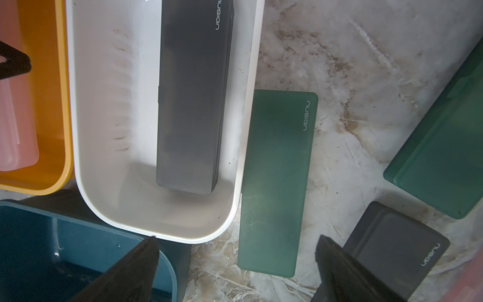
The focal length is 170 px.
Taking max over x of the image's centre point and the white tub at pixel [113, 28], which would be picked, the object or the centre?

The centre

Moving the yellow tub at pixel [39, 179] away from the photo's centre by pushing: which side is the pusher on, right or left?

Right

